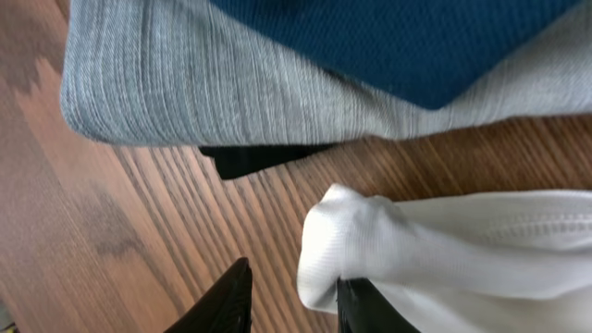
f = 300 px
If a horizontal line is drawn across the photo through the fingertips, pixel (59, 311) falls below it.
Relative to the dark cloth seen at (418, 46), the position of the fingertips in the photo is lower.
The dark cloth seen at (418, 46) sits 0.072 metres from the gripper's fingertips.
